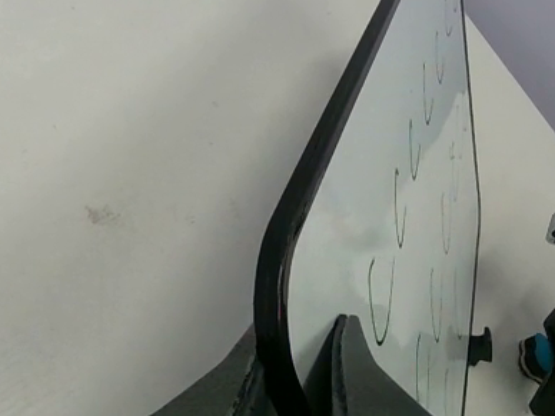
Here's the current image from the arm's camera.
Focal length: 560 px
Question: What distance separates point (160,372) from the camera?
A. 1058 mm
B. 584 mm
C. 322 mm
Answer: C

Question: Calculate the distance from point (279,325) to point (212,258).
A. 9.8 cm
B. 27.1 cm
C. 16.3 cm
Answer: B

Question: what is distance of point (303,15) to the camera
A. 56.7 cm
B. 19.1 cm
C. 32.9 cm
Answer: A

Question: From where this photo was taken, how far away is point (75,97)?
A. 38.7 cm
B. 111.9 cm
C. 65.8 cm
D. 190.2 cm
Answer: A

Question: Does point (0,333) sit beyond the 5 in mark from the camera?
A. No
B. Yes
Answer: B

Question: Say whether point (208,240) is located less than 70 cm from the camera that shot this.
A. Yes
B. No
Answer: A

